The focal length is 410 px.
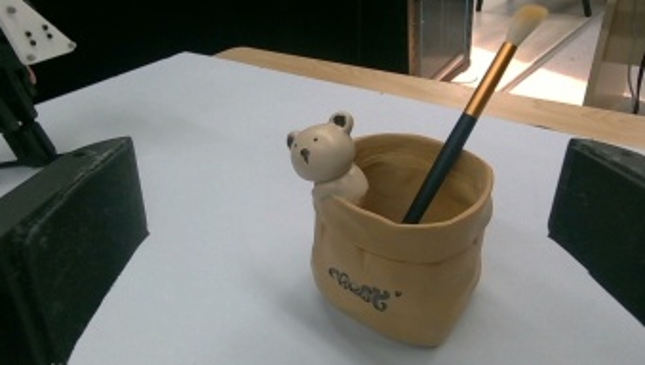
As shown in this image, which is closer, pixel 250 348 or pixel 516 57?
pixel 250 348

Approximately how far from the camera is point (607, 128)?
36.5 cm

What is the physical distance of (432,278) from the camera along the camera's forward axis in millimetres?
168

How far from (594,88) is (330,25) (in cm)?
92.6

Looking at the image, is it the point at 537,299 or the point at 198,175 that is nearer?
the point at 537,299

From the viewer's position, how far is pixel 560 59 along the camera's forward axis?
7.016 feet

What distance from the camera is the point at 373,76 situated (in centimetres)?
53.7

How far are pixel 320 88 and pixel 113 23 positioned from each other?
919 millimetres

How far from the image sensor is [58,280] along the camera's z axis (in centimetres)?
6.3

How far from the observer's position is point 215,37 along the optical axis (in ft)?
4.552

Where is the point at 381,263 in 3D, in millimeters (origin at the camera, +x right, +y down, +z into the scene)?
(24, 33, 171)

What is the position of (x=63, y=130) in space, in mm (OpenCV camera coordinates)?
(-299, -61, 472)

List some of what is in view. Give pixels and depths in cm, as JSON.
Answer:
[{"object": "tan bag-shaped holder", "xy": [402, 234], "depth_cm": 15.7}]

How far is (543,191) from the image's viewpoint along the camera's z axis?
27.6 centimetres

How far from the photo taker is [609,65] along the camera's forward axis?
130.1cm

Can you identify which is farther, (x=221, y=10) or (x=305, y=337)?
(x=221, y=10)

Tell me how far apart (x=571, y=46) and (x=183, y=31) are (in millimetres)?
2124

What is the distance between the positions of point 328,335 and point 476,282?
7.7 cm
